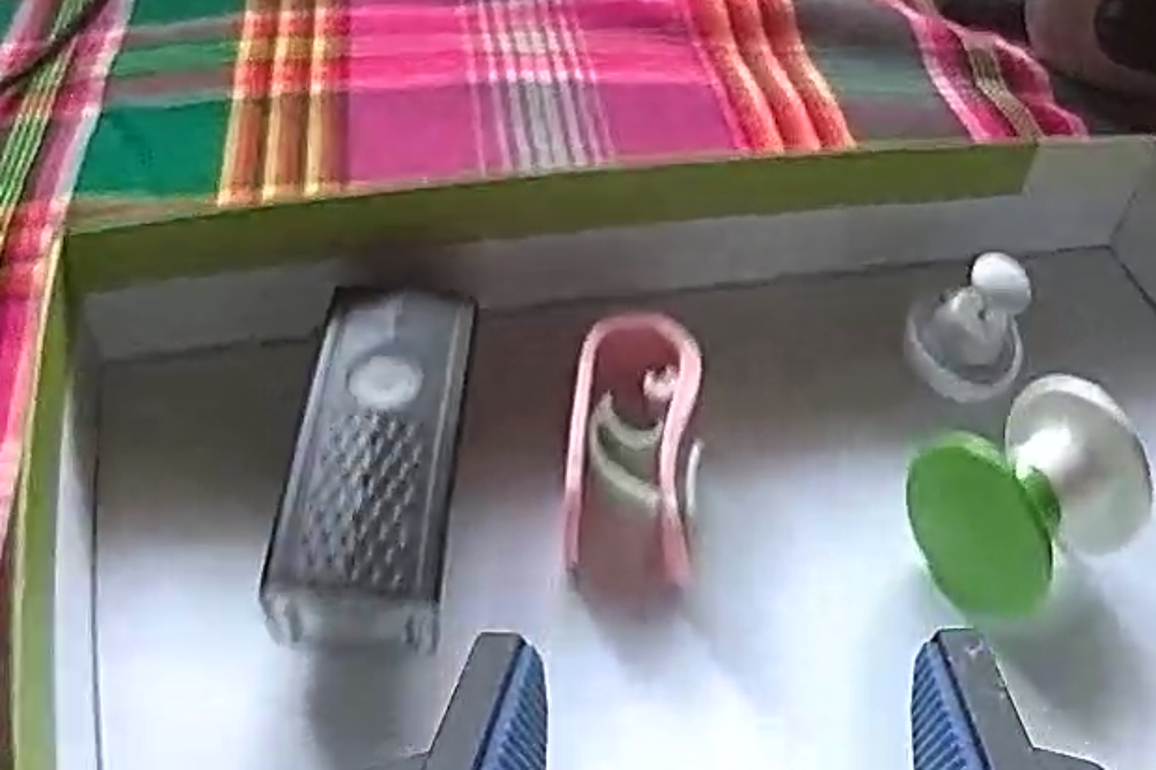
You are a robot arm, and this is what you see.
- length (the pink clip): 5 cm
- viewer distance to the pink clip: 20 cm
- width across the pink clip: 2 cm
